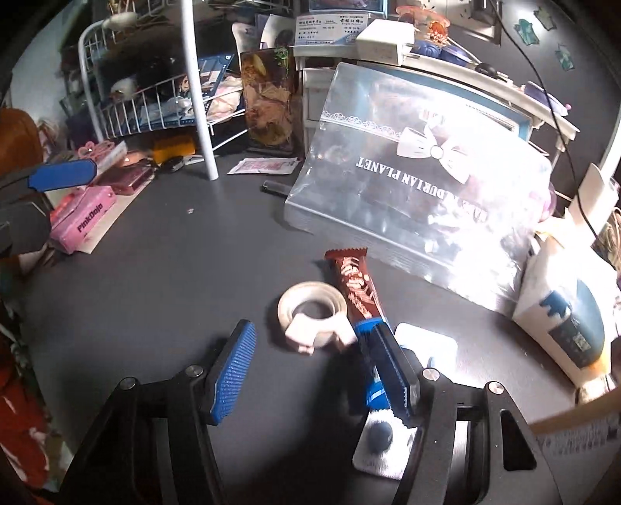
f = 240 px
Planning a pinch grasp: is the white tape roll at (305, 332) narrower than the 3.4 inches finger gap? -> Yes
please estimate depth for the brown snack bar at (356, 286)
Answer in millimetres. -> Approx. 147 millimetres
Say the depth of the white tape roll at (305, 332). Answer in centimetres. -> Approx. 12.8 centimetres
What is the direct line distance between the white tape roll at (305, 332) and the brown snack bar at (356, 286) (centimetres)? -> Approx. 4.4 centimetres
